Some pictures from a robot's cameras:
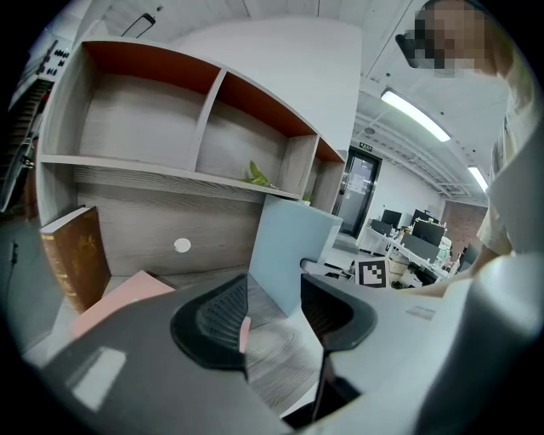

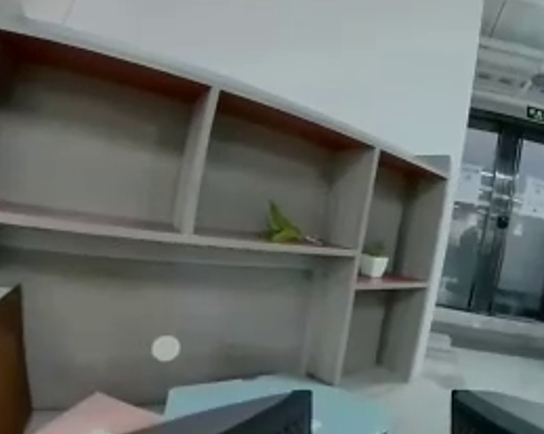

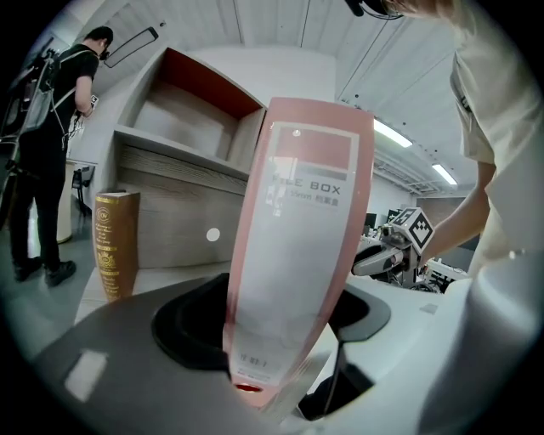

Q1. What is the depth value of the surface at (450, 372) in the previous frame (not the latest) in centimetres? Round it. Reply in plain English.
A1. About 139 cm from the camera.

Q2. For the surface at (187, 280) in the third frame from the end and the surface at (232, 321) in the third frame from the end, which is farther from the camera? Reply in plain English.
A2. That's the surface at (187, 280) in the third frame from the end.

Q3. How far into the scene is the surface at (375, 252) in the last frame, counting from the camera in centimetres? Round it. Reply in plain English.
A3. The depth is 25 cm.

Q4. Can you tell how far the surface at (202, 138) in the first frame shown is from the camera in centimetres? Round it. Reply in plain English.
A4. Its depth is about 28 cm.

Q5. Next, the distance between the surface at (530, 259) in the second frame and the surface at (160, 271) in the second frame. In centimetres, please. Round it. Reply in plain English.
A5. ~375 cm

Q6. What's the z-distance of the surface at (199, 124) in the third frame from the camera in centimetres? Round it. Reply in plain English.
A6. 31 cm from the camera.

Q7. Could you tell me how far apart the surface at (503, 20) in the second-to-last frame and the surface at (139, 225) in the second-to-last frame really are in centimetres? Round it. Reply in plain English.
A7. Looks like 271 cm.

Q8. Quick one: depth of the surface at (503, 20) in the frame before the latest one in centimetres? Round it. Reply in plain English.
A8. I'd say 177 cm.

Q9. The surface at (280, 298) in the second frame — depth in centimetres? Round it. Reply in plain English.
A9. That's 66 cm.

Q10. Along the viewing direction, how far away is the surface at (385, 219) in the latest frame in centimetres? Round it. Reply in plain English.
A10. It's roughly 352 cm from the lens.

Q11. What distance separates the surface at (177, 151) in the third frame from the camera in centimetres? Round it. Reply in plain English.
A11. Its depth is about 21 cm.

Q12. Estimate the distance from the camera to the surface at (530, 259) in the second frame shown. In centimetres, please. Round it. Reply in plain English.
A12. It's 273 cm away.

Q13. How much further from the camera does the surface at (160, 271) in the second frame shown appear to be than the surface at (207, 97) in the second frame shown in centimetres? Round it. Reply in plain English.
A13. Looks like 10 cm.

